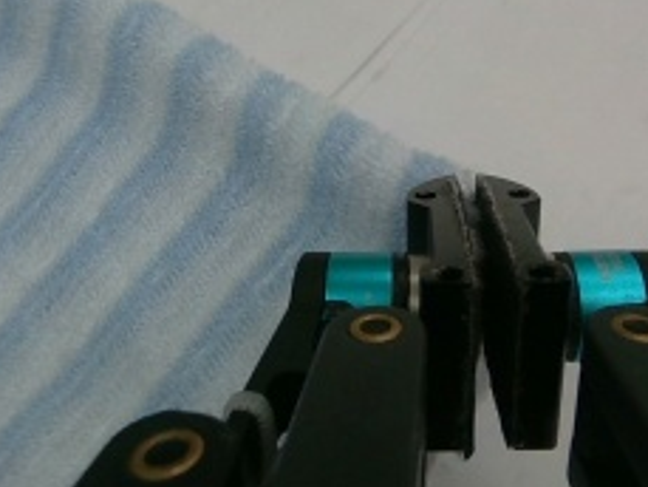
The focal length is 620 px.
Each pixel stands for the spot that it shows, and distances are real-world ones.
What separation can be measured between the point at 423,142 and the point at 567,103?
3.9 centimetres

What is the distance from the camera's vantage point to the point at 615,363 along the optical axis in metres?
0.061

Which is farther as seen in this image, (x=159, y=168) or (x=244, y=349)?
(x=159, y=168)

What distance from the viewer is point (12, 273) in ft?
0.499

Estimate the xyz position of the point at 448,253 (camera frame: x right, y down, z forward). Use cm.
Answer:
(1.7, 0.1, 8.2)

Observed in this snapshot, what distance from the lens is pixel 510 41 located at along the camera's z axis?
0.534 feet

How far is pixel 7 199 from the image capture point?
16.2 centimetres

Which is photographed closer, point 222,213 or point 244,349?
point 244,349

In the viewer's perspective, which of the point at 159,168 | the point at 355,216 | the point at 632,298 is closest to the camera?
the point at 632,298

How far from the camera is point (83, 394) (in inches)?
5.35

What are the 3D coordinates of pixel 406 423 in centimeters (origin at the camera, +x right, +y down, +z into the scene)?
(0.8, 1.6, 5.6)

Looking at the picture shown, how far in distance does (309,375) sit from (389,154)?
0.233 ft

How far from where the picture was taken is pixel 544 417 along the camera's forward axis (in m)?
0.078

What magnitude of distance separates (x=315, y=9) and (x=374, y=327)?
133 millimetres

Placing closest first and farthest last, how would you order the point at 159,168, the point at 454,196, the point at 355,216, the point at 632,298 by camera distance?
the point at 632,298, the point at 454,196, the point at 355,216, the point at 159,168

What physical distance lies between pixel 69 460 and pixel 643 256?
0.114 meters

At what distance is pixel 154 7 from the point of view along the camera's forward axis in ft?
0.562

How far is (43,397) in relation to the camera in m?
0.137

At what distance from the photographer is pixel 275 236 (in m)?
0.131

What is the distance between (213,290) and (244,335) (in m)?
0.013

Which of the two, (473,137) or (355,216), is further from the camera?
(473,137)

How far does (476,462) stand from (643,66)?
11.1 cm

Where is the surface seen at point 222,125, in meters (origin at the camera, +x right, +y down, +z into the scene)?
(-0.023, -0.027, 0.142)
